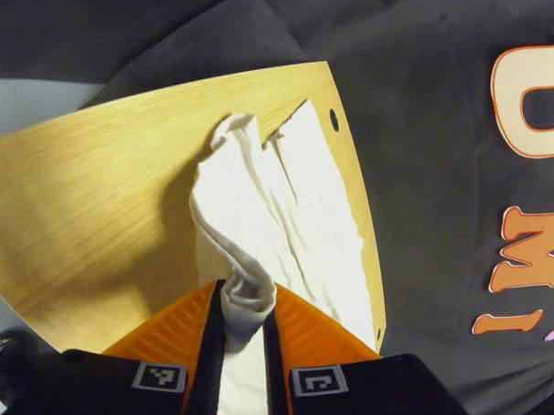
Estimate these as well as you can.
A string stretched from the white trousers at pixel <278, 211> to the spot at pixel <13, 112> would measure 85.6cm.
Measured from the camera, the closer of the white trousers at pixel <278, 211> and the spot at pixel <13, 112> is the white trousers at pixel <278, 211>.
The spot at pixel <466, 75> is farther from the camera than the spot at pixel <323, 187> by 8.9cm.
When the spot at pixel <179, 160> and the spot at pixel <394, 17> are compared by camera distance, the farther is the spot at pixel <394, 17>.
